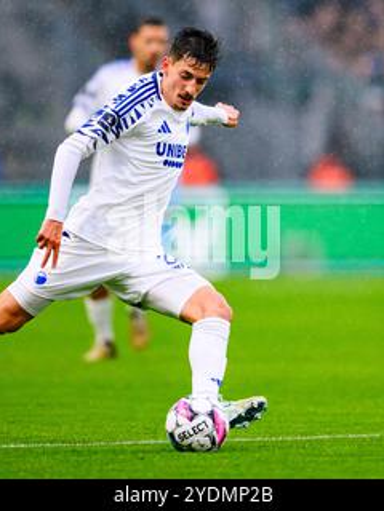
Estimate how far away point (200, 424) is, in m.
7.629
